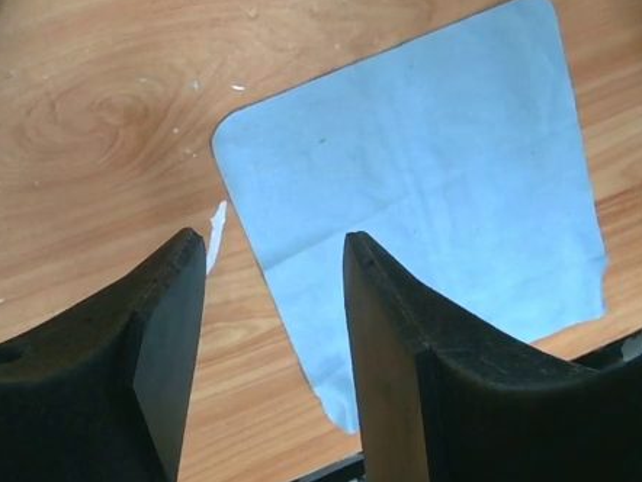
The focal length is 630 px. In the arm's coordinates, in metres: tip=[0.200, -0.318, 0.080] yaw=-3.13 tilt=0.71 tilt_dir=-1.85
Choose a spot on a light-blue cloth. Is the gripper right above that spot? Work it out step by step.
Light-blue cloth: at (419, 150)
Where the gripper would land: (225, 178)
Error right in the picture ~ 0.071 m
Error up in the picture ~ 0.008 m
Picture right, in the arm's axes = (cos(yaw), sin(yaw)) = (cos(-3.13), sin(-3.13)) = (-1.000, -0.012)
Picture up, in the arm's axes = (-sin(yaw), cos(yaw)) = (0.012, -1.000)
Move = error right * picture right + error up * picture up = 0.071 * (-1.000, -0.012) + 0.008 * (0.012, -1.000) = (-0.071, -0.009) m
Goal = tip + move = (0.200, -0.318) + (-0.071, -0.009) = (0.129, -0.327) m
Length of the move = sqrt((-0.071)**2 + (-0.009)**2) = 0.072 m
Lined up (within 0.02 m)? 0.072 >= 0.02, so no
